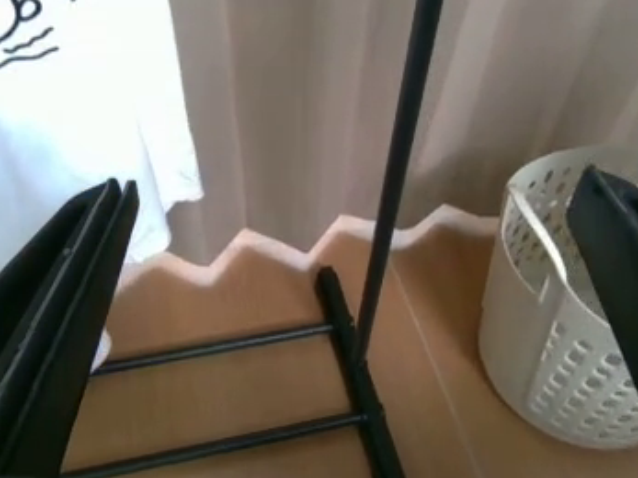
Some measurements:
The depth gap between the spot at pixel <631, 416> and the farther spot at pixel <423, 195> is 333 mm.
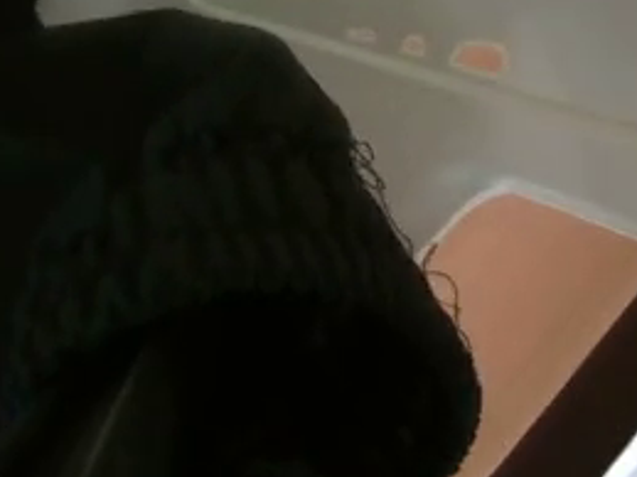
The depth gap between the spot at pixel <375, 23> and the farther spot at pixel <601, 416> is 296 mm.
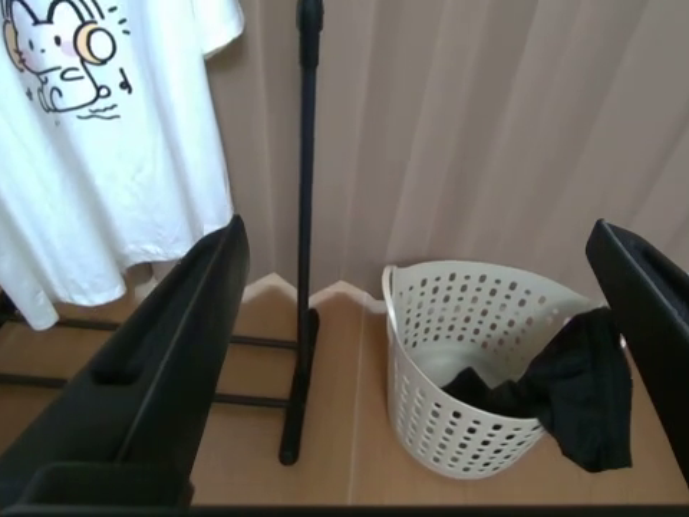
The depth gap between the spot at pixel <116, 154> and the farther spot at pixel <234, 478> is 165 mm.
